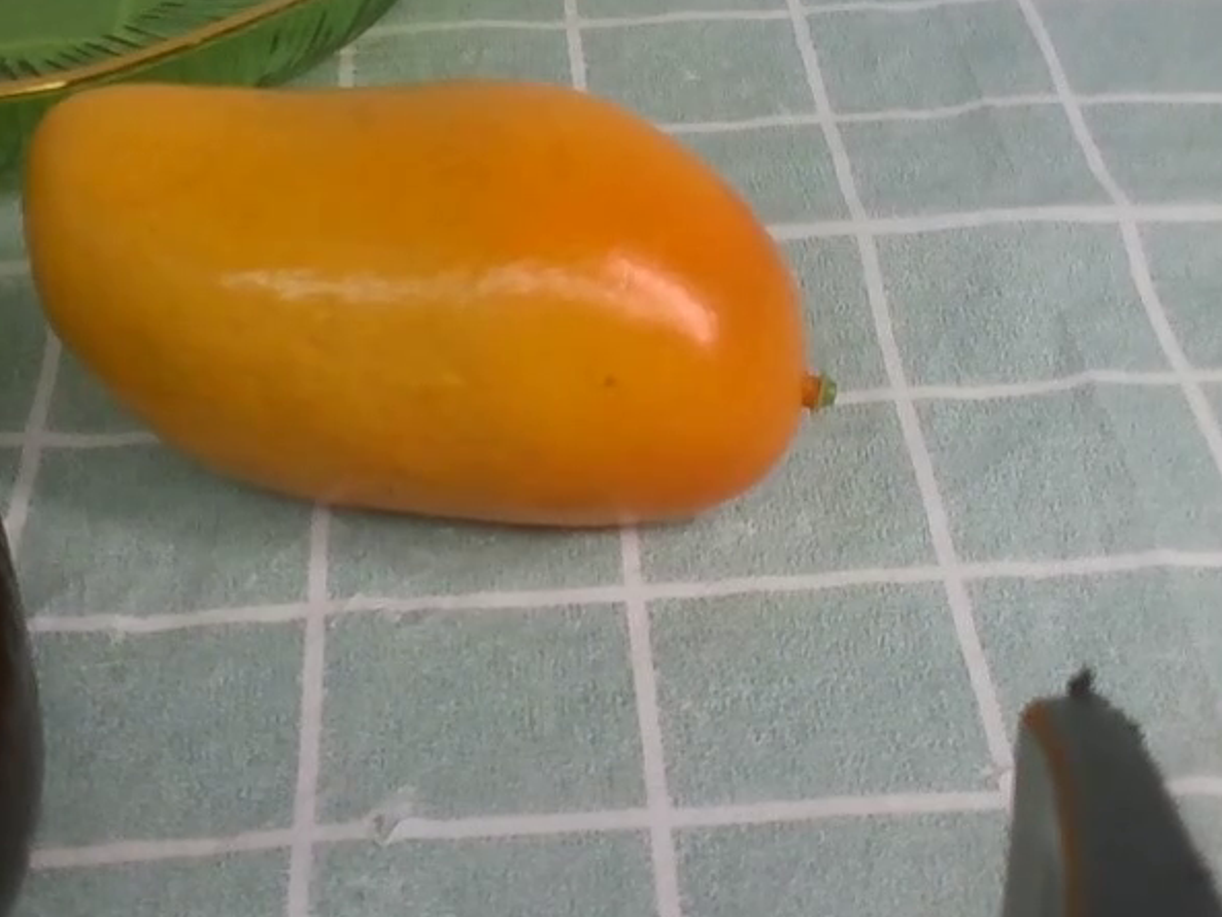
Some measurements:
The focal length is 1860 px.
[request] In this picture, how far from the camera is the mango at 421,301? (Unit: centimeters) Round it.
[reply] 25 cm
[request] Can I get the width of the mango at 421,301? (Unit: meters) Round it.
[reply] 0.06 m
